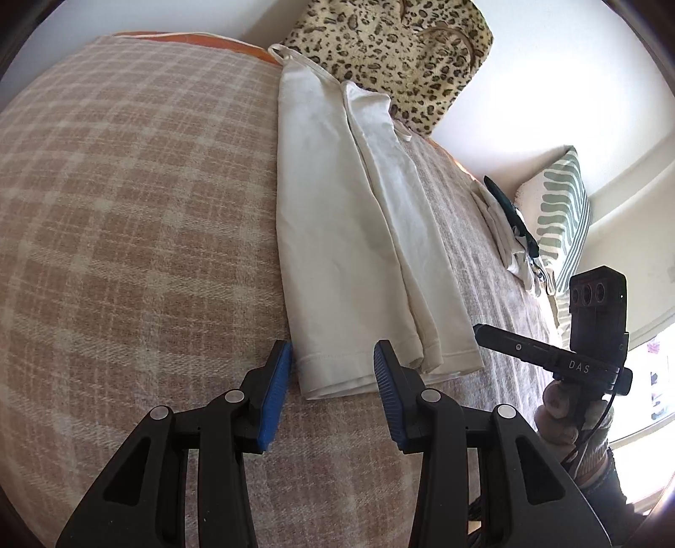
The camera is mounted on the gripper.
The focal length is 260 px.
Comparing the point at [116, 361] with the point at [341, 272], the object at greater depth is the point at [341, 272].
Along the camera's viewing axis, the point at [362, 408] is 14 cm out.
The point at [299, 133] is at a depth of 21 cm.
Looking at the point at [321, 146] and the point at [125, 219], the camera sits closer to the point at [125, 219].
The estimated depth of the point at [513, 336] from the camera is 17 cm.
